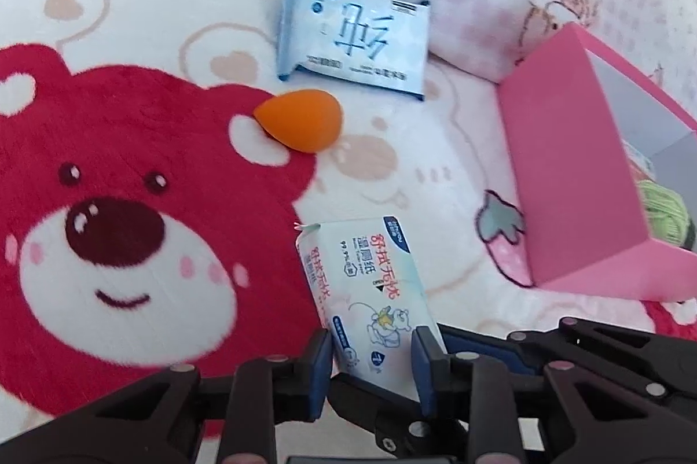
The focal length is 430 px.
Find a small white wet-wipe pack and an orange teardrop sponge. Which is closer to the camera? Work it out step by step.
Small white wet-wipe pack: pixel (365, 287), depth: about 16.0 cm
Orange teardrop sponge: pixel (300, 119), depth: about 24.6 cm
Comparison: 16.0 < 24.6
Answer: small white wet-wipe pack
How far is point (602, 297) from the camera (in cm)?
35.3
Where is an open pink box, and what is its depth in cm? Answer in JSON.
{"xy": [567, 183], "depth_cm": 29.3}
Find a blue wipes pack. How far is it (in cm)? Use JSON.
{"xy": [353, 35], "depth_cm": 28.5}
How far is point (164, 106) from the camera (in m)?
0.226
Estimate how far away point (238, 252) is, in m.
0.221
